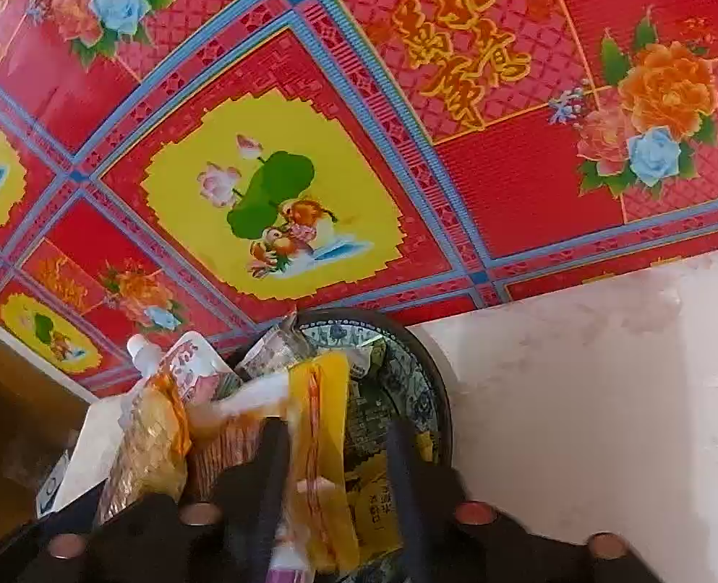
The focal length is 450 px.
Of the point at (665, 402) and the point at (172, 162), the one farther from the camera is the point at (172, 162).
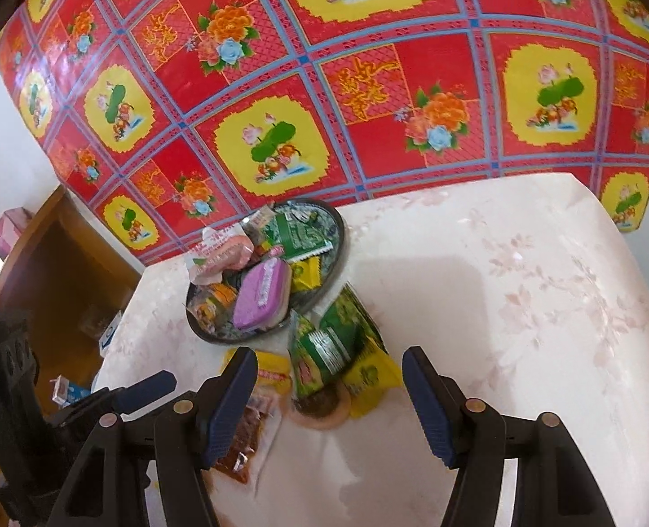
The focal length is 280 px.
Of the point at (214, 162) and the point at (375, 439), the one farther from the camera is the point at (214, 162).
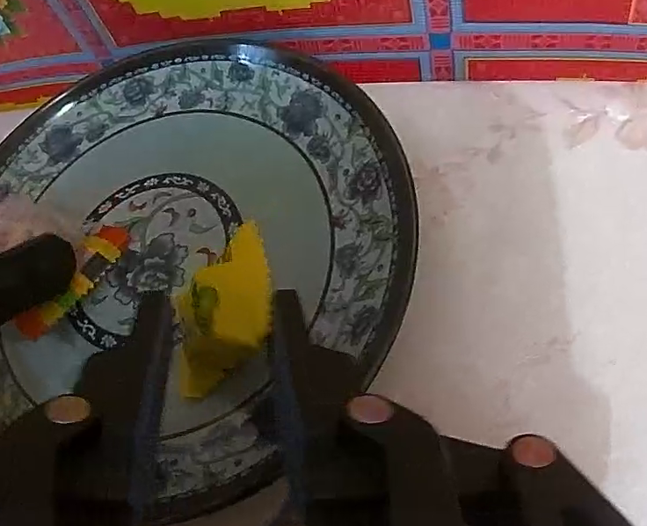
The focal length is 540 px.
Of the point at (207, 145) and the point at (321, 413), the one farther from the camera is the point at (207, 145).
